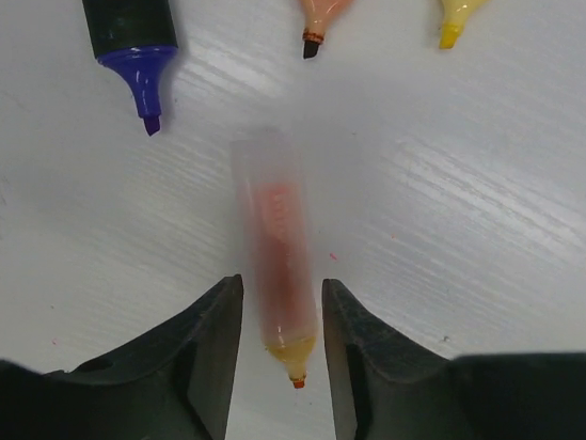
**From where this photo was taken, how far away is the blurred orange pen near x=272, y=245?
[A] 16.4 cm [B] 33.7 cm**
[A]

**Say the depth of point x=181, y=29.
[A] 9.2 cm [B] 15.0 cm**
[B]

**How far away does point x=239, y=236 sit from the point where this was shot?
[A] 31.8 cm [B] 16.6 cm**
[B]

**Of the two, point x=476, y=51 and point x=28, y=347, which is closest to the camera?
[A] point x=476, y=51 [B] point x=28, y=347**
[A]

